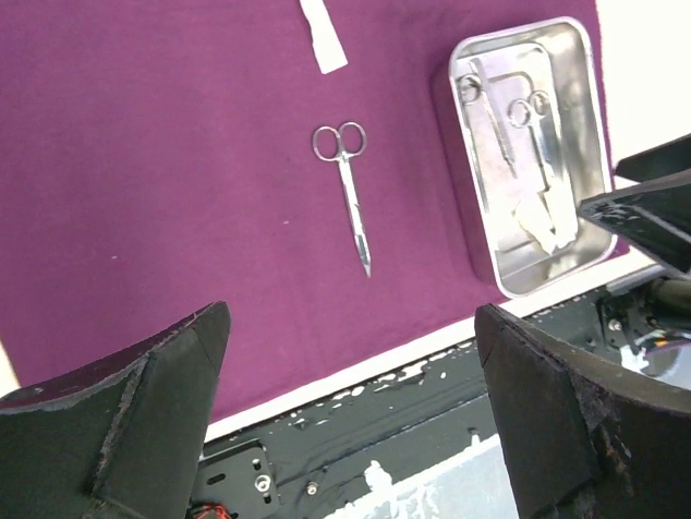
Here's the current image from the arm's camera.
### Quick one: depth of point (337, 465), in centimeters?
about 40.7 centimeters

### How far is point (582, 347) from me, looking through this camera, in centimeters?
about 50.0 centimeters

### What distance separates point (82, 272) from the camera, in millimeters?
about 316 millimeters

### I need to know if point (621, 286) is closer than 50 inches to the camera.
yes

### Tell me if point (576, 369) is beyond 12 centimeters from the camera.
no

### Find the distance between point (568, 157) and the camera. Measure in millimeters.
about 458 millimeters

